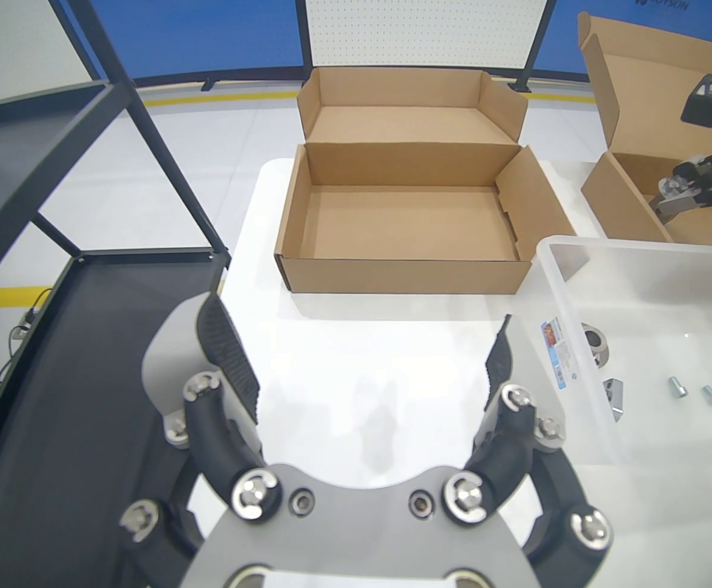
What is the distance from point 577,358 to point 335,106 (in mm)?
532

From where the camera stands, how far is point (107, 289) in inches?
22.57

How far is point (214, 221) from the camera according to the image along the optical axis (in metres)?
1.07

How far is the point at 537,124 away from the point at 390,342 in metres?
1.82

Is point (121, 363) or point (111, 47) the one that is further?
point (121, 363)

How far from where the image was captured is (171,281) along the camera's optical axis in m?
0.59

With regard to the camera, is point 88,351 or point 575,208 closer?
point 575,208

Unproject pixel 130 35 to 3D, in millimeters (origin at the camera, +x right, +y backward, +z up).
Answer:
(-1149, -1335, 1324)

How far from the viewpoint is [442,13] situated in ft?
4.63

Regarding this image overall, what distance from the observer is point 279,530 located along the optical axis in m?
0.06

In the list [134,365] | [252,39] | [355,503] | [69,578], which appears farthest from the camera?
[252,39]

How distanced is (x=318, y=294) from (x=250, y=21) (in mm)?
1761

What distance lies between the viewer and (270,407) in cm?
26.7

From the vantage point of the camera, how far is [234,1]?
1.29 meters

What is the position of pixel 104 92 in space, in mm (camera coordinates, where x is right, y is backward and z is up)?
(-300, -315, 242)

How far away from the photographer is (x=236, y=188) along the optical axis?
1166 mm

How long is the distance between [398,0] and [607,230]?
5.422 ft

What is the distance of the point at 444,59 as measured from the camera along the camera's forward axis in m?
1.58

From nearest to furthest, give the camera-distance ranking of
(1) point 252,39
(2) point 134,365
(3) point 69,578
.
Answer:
(3) point 69,578 → (2) point 134,365 → (1) point 252,39

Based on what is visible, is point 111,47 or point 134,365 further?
point 134,365

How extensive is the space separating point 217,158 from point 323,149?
3.701 feet

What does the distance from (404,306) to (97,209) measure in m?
1.41

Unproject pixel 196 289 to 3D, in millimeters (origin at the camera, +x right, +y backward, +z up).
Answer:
(-330, -579, 9)
